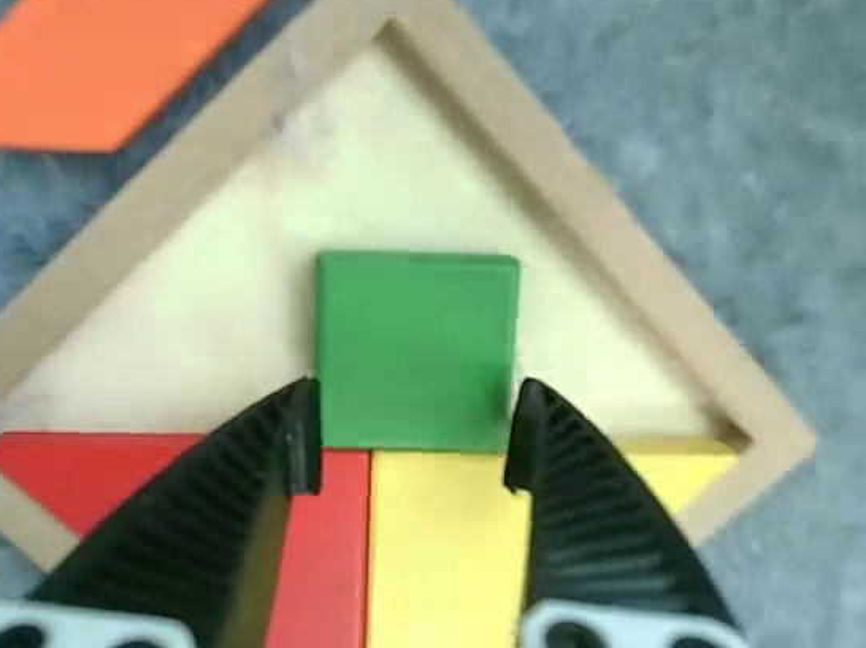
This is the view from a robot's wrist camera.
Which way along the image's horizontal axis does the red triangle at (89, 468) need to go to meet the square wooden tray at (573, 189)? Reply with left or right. right
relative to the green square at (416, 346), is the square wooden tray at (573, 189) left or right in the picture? right
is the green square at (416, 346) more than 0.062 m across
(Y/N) N
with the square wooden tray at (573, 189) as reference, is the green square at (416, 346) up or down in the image down
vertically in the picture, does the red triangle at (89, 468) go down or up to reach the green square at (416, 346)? up
